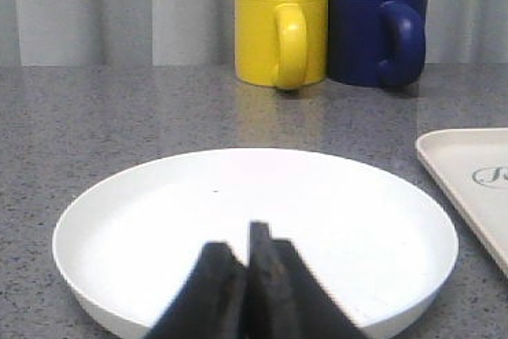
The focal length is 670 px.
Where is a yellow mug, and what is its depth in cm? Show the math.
Location: (280, 21)
Opposite edges: (235, 38), (326, 38)
Apparent span = 326 - 235 = 91 px
Actual span: about 8.3 cm
Depth = focal length * actual span / apparent span = 670 * 8.3 / 91 = 61.1 cm
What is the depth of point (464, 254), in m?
0.33
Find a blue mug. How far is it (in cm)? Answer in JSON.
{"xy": [375, 18], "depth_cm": 58.3}
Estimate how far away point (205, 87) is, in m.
0.61
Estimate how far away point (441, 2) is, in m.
0.68
